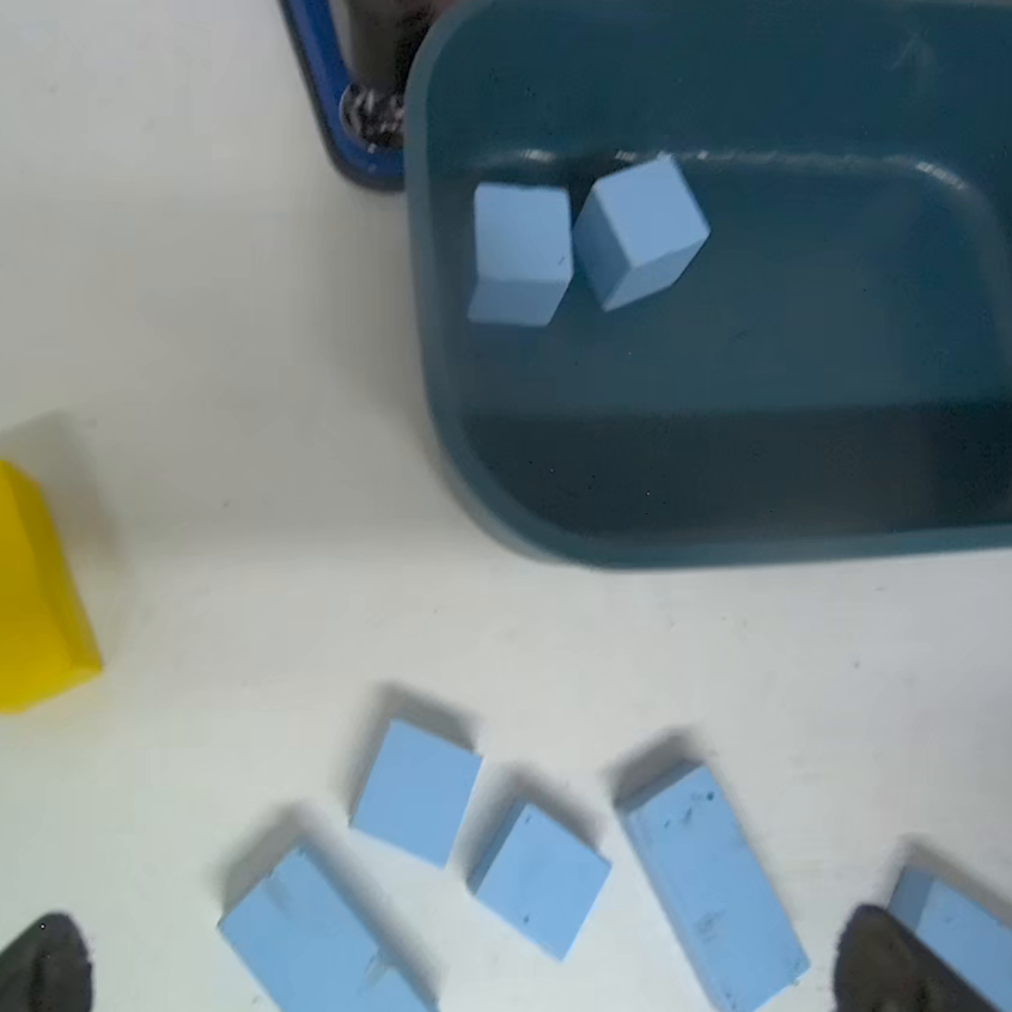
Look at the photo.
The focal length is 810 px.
Q1. If the blue cube at x=538, y=875 slides right in the image, does the sideways gap between it and the blue block at x=340, y=983 get smaller?
A1. no

Q2. If a strip of tape covers one side edge of the picture far enough to hide the blue cube at x=538, y=875 but not the blue block at x=340, y=983, which edge is it on: left or right?
A2. right

